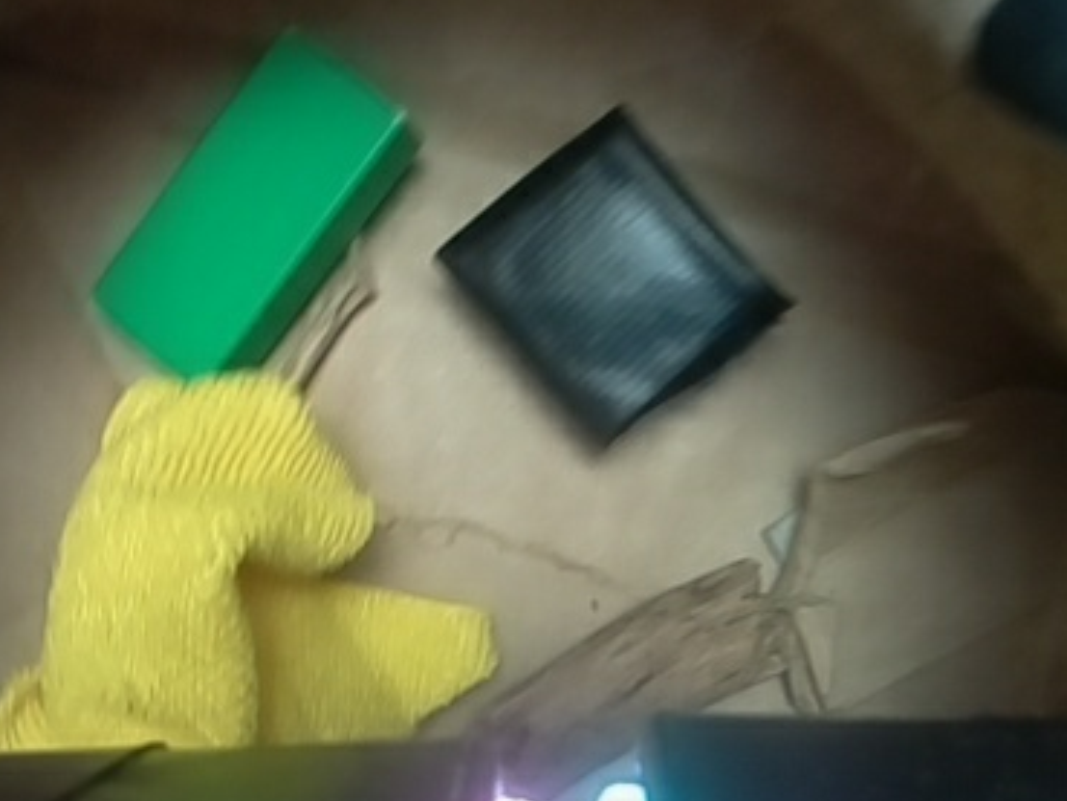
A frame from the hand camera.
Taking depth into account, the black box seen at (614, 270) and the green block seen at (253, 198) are 65 mm apart.
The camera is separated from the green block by 168 mm.
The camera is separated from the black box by 165 mm.
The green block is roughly 32 mm across.
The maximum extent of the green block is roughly 62 mm.
